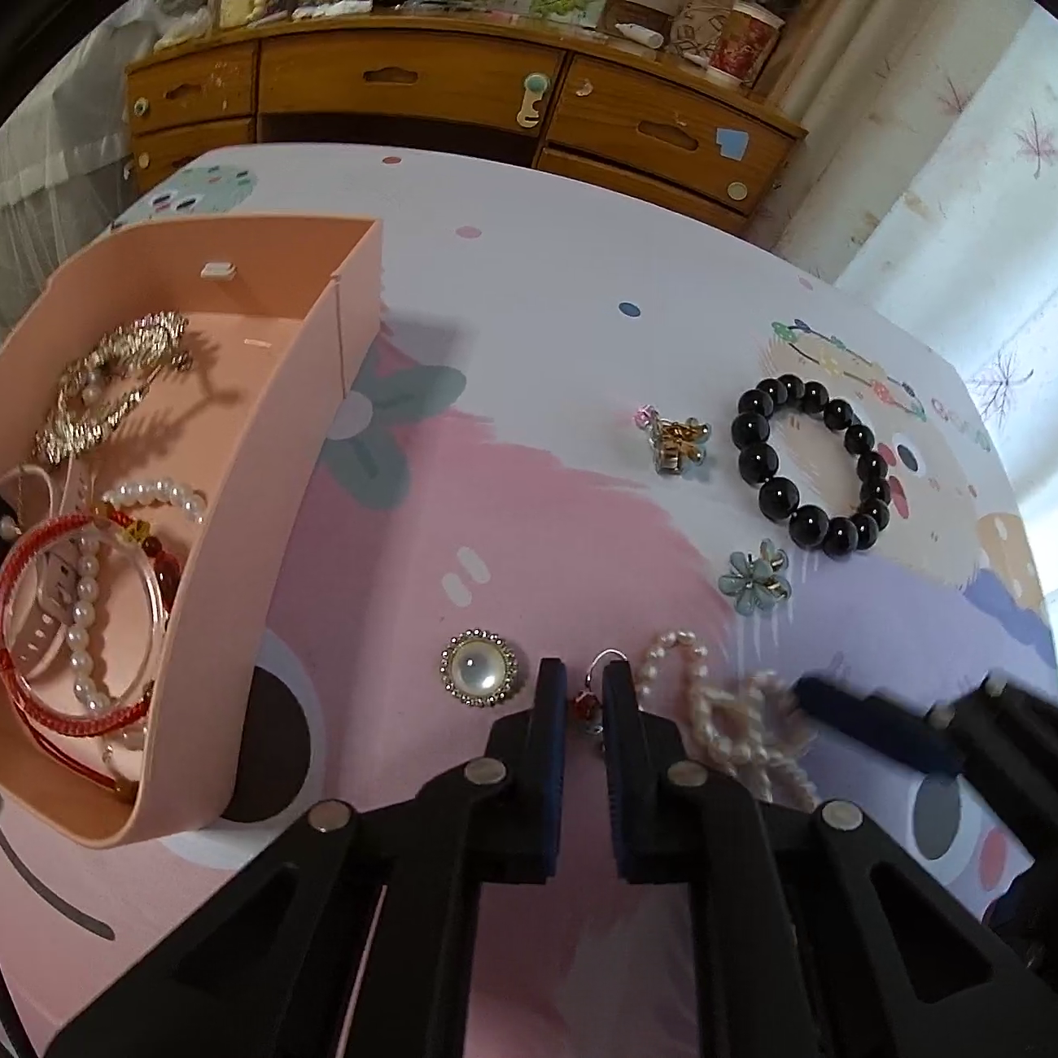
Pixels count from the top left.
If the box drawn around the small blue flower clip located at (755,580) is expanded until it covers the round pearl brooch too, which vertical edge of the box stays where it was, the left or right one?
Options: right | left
right

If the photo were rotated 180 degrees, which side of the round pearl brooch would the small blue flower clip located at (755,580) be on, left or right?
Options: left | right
left

